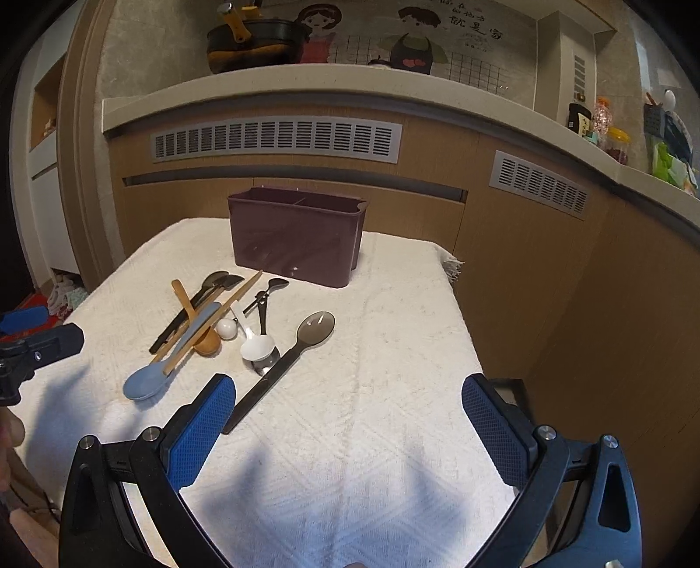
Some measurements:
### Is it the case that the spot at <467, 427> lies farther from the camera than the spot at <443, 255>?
no

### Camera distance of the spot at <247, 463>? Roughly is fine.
Its depth is about 156 mm.

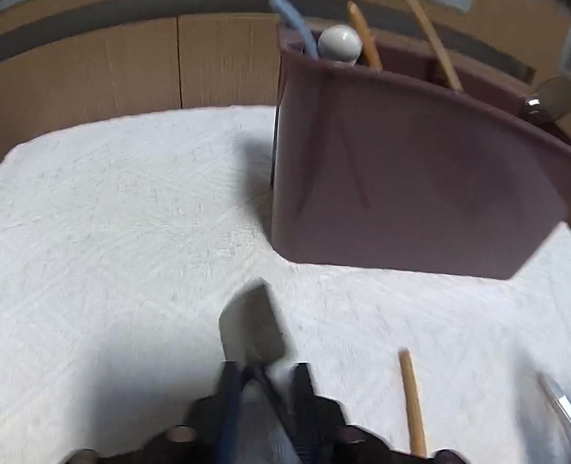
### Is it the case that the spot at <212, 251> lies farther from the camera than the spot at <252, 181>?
no

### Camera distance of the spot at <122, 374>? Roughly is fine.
Its depth is about 114 mm.

